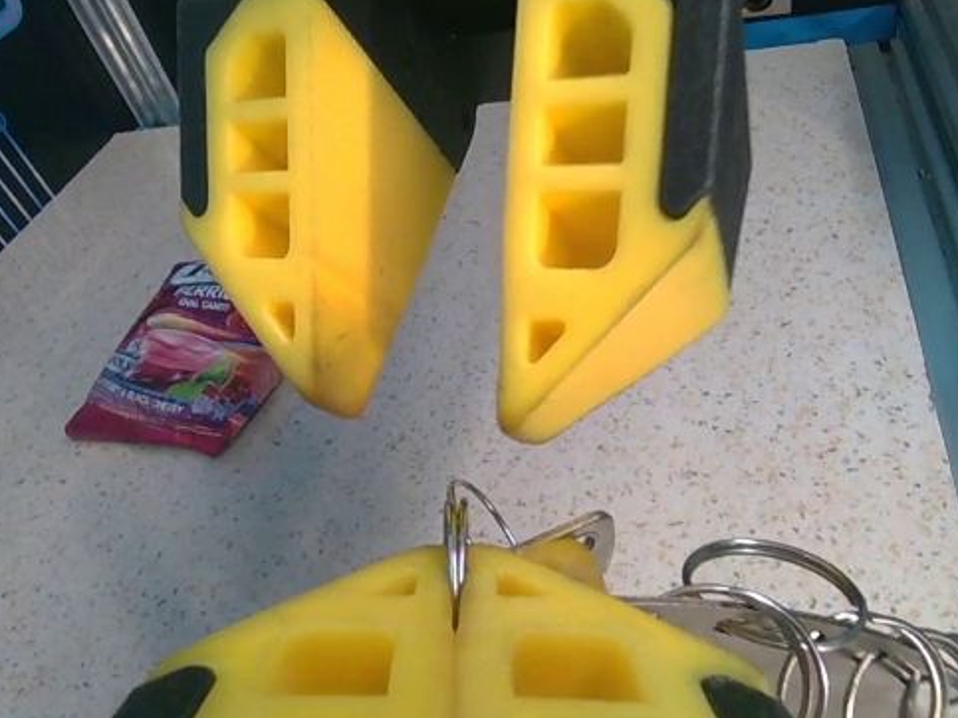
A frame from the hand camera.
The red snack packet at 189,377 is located 38.6 cm from the end effector's fingertips.
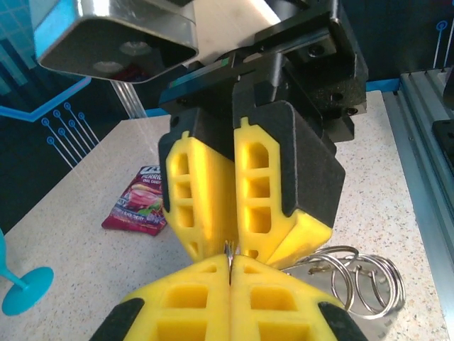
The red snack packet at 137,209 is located 38.5 cm from the end effector's fingertips.
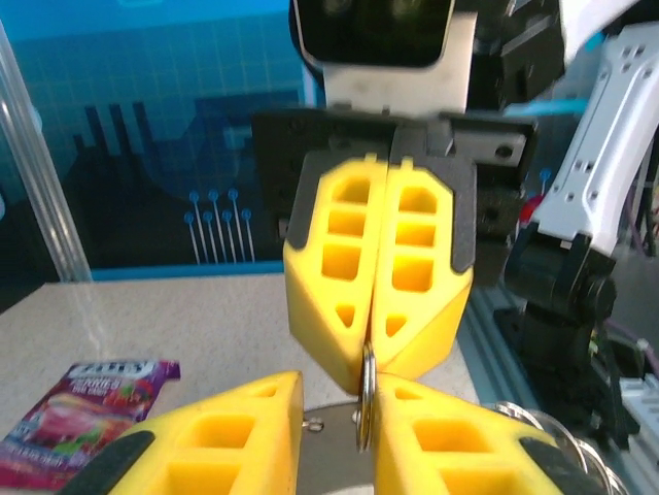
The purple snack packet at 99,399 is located 40.7 cm from the end effector's fingertips.
